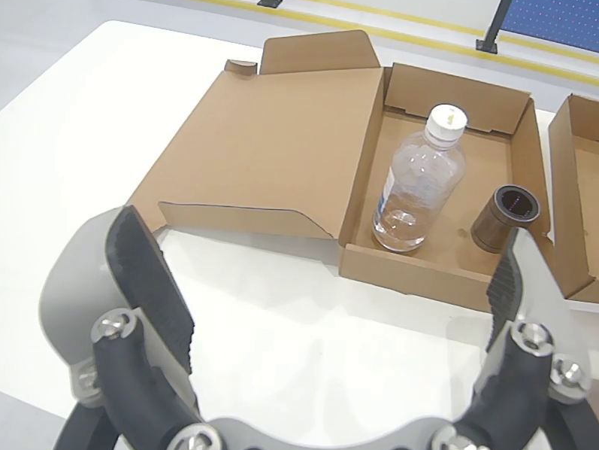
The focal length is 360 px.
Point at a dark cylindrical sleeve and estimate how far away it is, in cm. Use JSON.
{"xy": [507, 217], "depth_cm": 37.6}
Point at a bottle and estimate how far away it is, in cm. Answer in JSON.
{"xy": [422, 181], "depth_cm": 32.2}
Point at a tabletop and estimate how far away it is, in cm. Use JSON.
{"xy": [43, 175], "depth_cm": 45.9}
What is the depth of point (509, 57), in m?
2.137
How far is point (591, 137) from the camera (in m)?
0.555
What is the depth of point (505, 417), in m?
0.067
